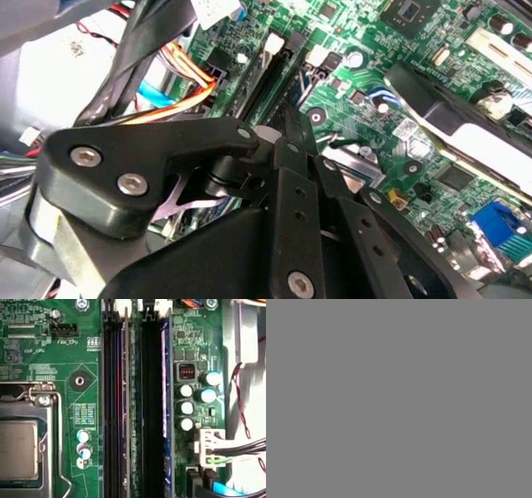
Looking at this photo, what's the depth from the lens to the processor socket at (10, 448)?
19 centimeters
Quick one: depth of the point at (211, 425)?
20 centimeters
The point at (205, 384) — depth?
20 centimeters
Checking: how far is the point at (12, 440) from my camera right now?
19 centimeters
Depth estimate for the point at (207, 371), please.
20 centimeters
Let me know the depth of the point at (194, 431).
19 centimeters
